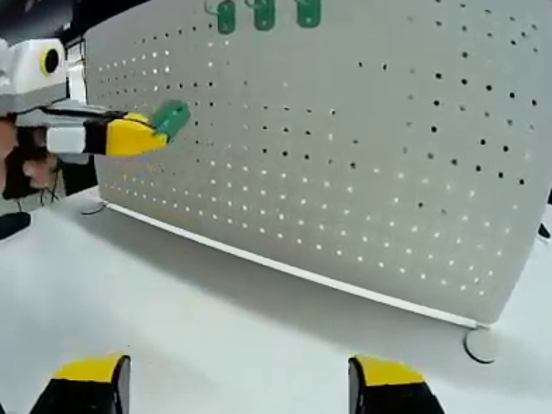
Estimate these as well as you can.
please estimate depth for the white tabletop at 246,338 around 273 mm
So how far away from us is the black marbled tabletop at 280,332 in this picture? no black marbled tabletop visible
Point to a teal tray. not visible
